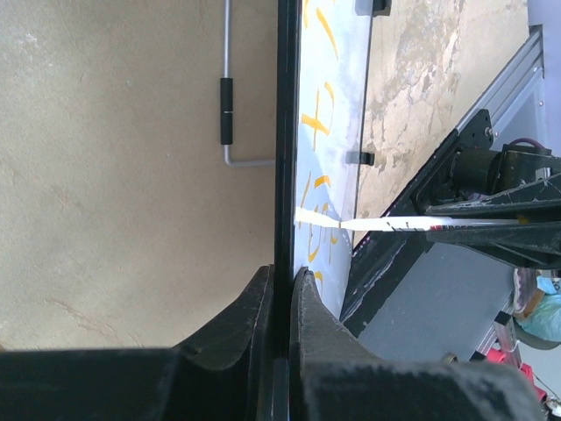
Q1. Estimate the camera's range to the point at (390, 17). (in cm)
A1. 40.1 cm.

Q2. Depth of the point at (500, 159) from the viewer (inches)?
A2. 18.2 in.

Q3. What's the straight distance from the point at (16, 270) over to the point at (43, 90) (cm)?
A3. 11.9 cm.

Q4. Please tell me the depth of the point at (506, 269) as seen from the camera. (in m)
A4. 0.771 m.

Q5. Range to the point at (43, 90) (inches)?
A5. 9.6 in.

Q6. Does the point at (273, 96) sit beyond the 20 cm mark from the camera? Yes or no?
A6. Yes.

